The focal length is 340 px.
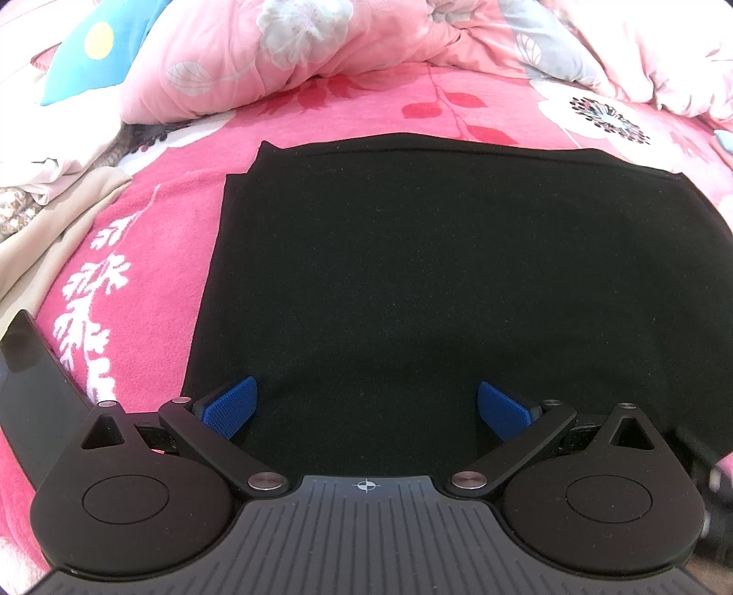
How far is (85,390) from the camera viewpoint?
0.470 feet

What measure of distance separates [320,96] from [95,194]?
263mm

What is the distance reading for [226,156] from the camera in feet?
0.89

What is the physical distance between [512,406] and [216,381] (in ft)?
0.40

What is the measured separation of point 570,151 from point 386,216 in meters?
0.21

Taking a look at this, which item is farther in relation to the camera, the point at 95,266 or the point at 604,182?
the point at 604,182

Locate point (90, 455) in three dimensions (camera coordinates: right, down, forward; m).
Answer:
(-0.065, 0.036, 0.055)

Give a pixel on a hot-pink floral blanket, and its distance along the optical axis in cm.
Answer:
(151, 238), 21.0 cm

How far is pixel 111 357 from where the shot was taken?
0.15m

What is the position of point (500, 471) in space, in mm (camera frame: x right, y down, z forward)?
(28, 36, 63)

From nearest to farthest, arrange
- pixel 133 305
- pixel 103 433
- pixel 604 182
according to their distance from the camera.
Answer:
pixel 103 433, pixel 133 305, pixel 604 182

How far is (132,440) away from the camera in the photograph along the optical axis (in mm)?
66

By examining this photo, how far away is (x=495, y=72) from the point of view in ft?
1.24

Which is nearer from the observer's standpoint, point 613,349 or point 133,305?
point 613,349

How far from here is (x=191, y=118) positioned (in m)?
0.32

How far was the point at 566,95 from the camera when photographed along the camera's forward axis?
36.5 centimetres

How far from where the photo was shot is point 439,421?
134 millimetres

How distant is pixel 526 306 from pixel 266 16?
33.2 centimetres
